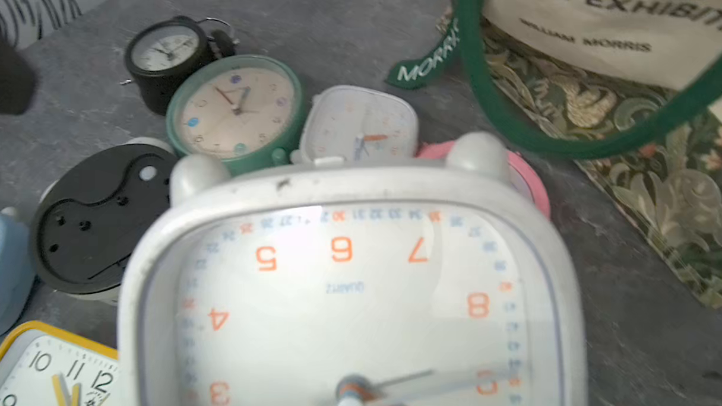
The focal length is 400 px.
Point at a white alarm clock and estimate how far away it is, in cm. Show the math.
Position in the image: (354, 342)
Endpoints: (118, 346), (583, 346)
Apparent size = 583 − 118 = 465 px
Actual size ≈ 8.7 cm
Depth = focal length × actual size / apparent size = 400 × 8.7 / 465 = 7.5 cm
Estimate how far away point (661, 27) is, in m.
0.216
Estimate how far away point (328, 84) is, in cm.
41.4
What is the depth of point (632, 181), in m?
0.310
